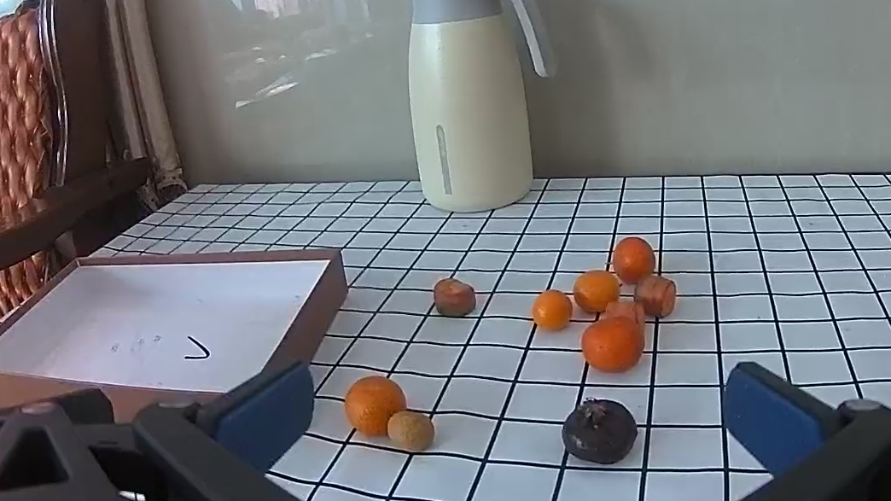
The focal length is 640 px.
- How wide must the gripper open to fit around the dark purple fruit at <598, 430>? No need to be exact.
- 42 millimetres
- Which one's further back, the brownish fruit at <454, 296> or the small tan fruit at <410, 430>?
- The brownish fruit
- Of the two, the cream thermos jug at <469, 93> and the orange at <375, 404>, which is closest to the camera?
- The orange
